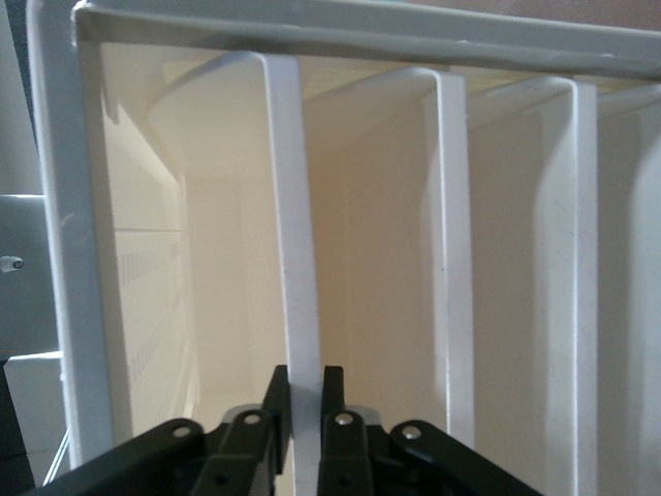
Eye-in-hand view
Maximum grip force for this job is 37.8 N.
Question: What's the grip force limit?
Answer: 37.8 N

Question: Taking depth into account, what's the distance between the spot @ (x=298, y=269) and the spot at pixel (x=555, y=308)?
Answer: around 13.6cm

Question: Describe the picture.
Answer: A black two-fingered gripper reaches over an off-white container split into compartments by upright dividers.

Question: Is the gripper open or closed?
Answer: It is slightly open, with its fingers on either side of a white divider.

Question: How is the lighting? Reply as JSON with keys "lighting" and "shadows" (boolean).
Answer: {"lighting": "uneven", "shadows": true}

